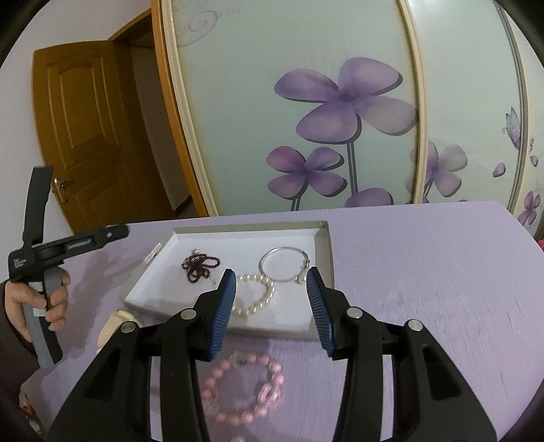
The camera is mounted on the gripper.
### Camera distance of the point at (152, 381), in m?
0.153 metres

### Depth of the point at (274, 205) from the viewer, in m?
0.798 metres

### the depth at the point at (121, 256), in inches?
14.8 inches

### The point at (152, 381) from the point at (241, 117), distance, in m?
0.708 metres

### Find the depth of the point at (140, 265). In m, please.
0.298 metres

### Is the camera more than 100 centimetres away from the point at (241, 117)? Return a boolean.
false

